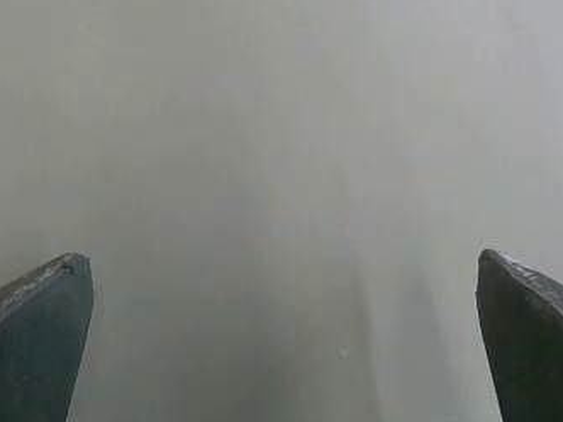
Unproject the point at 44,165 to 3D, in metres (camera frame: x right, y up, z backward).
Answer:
(-0.070, 0.014, -0.196)

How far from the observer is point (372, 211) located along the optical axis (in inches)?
7.86

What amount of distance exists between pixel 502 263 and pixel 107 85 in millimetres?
134

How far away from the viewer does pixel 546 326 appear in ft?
0.36

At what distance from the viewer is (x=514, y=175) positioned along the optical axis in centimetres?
20.9

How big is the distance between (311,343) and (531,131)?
102 mm

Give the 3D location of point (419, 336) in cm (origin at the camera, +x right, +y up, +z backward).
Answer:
(3.9, -3.5, -18.6)

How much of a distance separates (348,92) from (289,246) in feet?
0.19

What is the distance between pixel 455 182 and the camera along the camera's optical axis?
0.675ft

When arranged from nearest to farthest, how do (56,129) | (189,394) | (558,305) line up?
(558,305)
(189,394)
(56,129)

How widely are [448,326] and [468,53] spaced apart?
96 millimetres

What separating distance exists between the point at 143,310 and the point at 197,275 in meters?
0.02

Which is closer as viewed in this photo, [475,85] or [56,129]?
[56,129]

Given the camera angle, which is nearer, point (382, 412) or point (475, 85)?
point (382, 412)

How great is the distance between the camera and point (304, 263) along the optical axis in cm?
19.2

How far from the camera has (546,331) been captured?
0.11 m

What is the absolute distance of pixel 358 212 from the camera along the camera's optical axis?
19.9cm

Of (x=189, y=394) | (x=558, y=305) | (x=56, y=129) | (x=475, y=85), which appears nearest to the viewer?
(x=558, y=305)

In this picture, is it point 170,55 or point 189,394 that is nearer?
point 189,394

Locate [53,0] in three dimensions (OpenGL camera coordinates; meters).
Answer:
(-0.077, 0.071, -0.219)

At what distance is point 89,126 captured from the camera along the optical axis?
202mm

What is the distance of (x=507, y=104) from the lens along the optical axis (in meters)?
0.22

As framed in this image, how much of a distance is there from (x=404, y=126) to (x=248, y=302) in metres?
0.08
